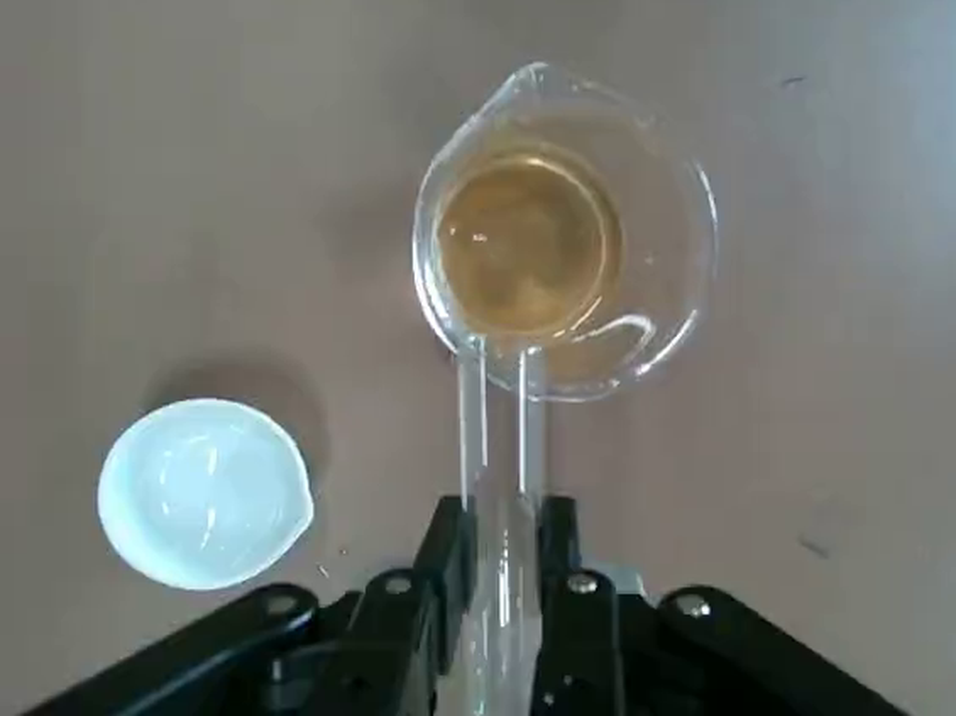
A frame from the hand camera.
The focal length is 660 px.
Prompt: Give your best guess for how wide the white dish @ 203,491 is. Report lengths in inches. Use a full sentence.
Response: To fit around the white dish @ 203,491, the fingers should spread 2.6 in.

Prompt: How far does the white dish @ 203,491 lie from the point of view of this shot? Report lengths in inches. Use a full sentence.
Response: Seen from the camera, the white dish @ 203,491 lies at a depth of 8.9 in.

